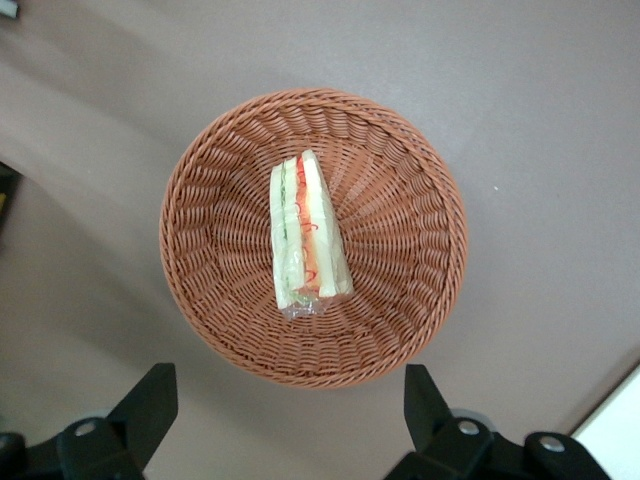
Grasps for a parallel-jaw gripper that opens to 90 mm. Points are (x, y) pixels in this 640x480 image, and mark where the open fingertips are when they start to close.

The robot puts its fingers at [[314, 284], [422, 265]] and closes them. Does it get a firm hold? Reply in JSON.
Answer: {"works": false, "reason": "finger_hits_object"}

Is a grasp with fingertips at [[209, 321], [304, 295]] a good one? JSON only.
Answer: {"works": false, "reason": "finger_hits_object"}

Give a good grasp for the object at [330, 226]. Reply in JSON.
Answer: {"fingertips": [[256, 266], [355, 251]]}

